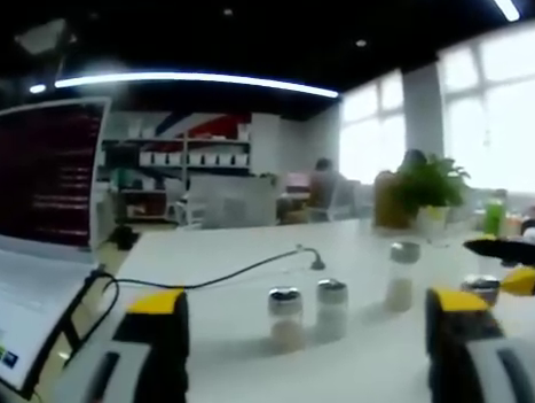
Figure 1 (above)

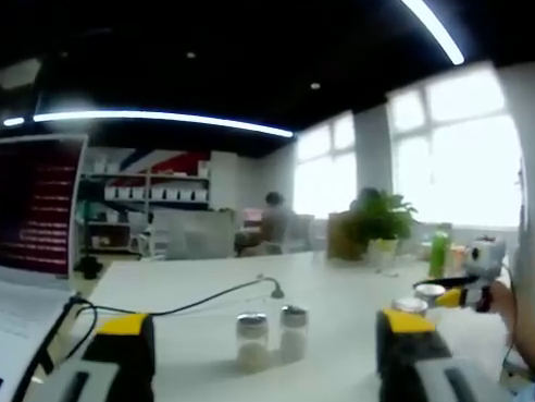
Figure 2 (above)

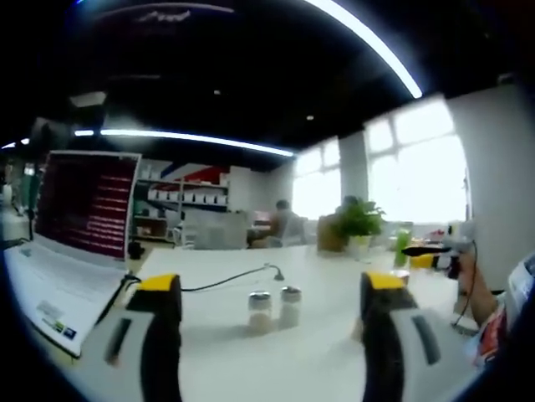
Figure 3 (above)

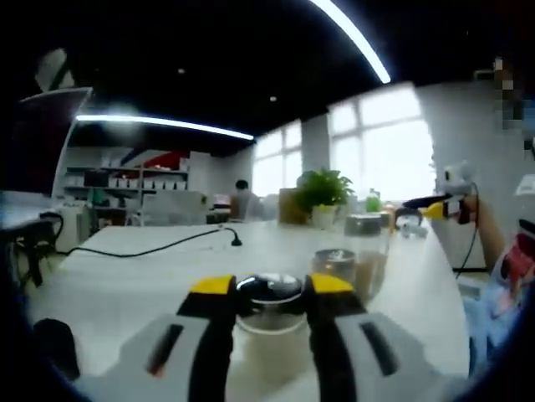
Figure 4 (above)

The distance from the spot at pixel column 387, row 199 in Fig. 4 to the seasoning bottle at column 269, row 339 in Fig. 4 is 2.55 m.
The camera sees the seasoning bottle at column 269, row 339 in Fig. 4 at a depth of 0.13 m.
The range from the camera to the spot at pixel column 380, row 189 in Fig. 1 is 1.13 m.
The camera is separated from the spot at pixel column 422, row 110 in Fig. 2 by 2.17 m.
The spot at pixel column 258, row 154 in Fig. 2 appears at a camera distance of 5.88 m.
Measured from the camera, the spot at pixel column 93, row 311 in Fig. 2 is 0.36 m away.
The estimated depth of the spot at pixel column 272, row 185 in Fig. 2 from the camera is 5.42 m.
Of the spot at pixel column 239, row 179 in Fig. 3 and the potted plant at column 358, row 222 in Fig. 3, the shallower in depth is the potted plant at column 358, row 222 in Fig. 3.
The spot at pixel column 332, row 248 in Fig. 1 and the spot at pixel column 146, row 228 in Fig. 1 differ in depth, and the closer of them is the spot at pixel column 332, row 248 in Fig. 1.
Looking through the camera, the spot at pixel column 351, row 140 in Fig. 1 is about 3.91 m away.
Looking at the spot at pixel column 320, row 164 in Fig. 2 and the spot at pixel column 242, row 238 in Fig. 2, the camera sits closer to the spot at pixel column 242, row 238 in Fig. 2.
